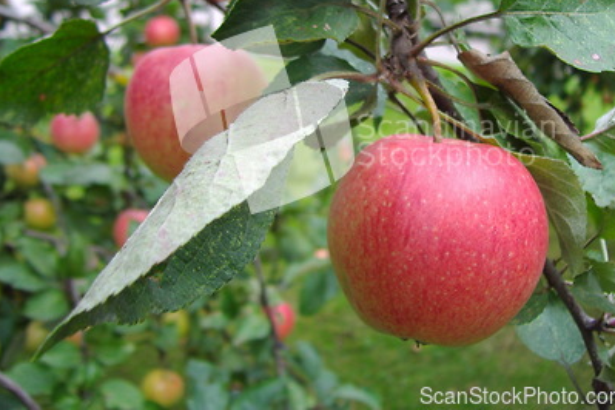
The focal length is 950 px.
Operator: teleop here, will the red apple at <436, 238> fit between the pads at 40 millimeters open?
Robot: nope
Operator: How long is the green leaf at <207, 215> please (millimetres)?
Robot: 111
